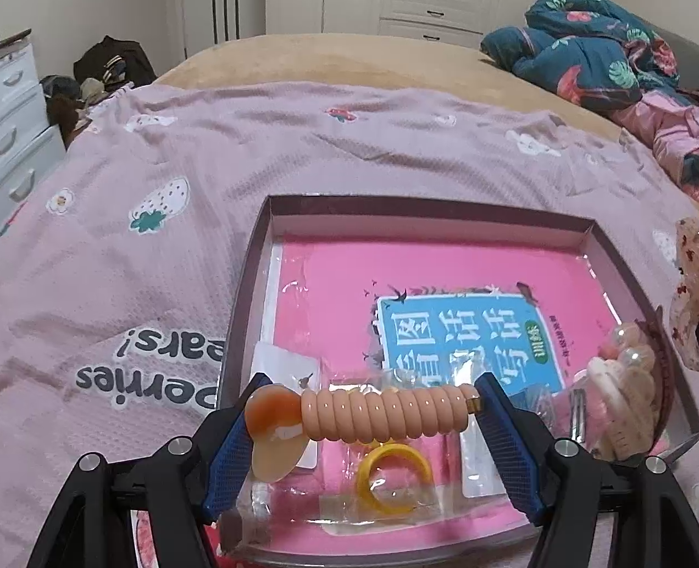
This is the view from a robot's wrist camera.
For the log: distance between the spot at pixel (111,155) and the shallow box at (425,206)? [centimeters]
~39.5cm.
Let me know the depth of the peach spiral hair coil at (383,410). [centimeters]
~10.1cm.
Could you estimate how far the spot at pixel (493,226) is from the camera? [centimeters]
~26.5cm.
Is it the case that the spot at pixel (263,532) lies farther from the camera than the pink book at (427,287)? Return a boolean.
False
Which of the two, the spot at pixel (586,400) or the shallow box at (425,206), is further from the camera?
The shallow box at (425,206).
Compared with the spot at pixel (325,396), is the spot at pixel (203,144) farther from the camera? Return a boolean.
True
